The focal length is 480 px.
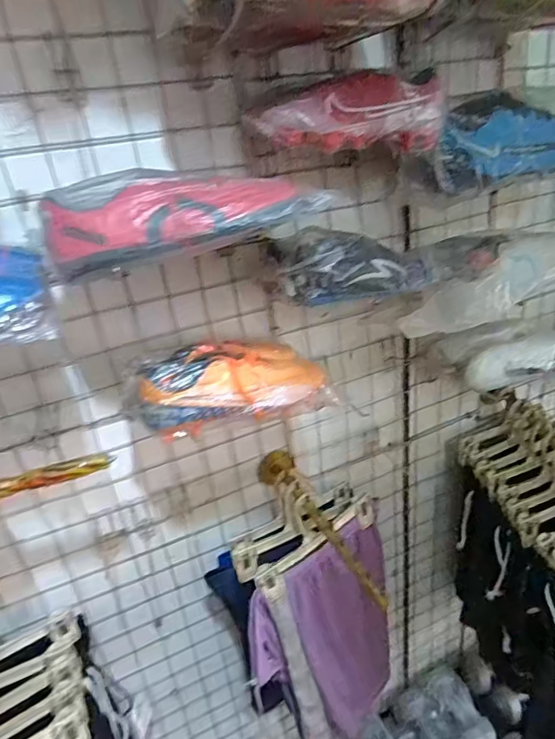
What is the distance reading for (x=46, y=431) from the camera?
0.661 meters

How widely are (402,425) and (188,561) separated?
1.568 ft

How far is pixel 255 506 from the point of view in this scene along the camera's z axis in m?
0.870

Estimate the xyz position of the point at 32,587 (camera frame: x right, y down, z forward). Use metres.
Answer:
(-0.378, 0.337, 0.740)

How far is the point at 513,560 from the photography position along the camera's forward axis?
0.876 metres

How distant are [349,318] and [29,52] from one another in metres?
0.545

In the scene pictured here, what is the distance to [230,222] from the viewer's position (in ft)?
1.578

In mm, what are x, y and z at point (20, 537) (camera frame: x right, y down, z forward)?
(-376, 246, 702)

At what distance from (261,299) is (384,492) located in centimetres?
51.3

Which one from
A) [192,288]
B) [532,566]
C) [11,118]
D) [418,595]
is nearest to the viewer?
[11,118]

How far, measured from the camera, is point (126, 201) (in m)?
0.476

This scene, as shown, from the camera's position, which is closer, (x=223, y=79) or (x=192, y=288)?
(x=223, y=79)

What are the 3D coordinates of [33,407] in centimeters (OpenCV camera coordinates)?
(-32.6, 5.1, 63.9)

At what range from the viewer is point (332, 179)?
71.2cm

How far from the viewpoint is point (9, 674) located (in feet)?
2.145

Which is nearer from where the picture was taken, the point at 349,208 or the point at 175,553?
the point at 349,208

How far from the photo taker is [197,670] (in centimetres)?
95.6

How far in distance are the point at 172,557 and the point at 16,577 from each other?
0.239 m

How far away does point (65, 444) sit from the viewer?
0.681 m

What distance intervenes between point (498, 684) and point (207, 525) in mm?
963

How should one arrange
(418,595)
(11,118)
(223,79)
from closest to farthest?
(11,118) < (223,79) < (418,595)

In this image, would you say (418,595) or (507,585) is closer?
(507,585)

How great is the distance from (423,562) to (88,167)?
3.461ft
